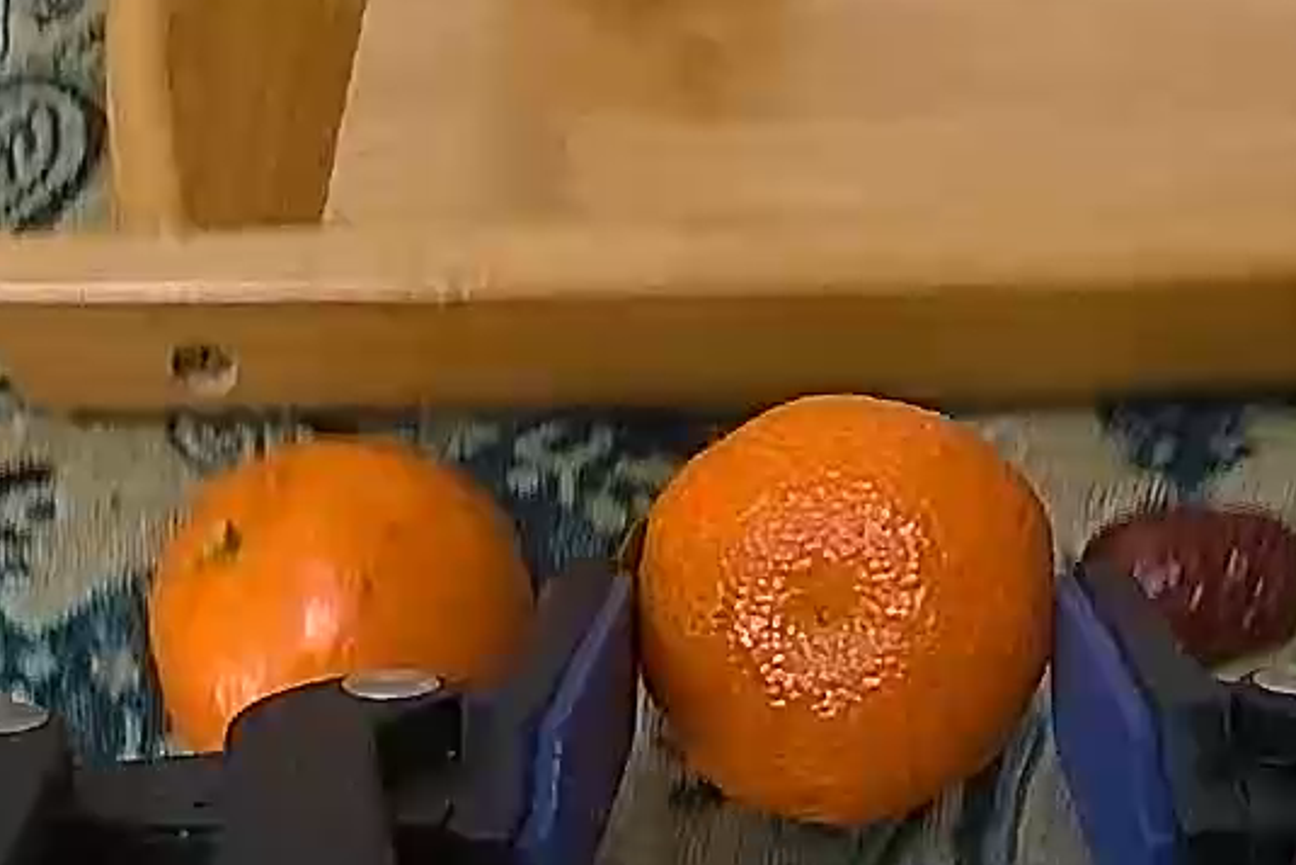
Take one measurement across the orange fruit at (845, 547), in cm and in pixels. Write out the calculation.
Physical span ≈ 3.6 cm
Opposite edges: (845, 396), (845, 825)
Apparent span = 825 - 396 = 429 px
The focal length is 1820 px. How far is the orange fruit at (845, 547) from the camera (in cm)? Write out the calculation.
Distance = focal length × physical span / apparent span = 1820 × 3.6 / 429 = 15.3 cm
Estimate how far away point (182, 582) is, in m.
0.173
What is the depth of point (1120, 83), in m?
0.280
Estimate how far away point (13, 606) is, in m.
0.198
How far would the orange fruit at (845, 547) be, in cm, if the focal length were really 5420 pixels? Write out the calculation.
Distance = focal length × physical span / apparent span = 5420 × 3.6 / 429 = 45.5 cm
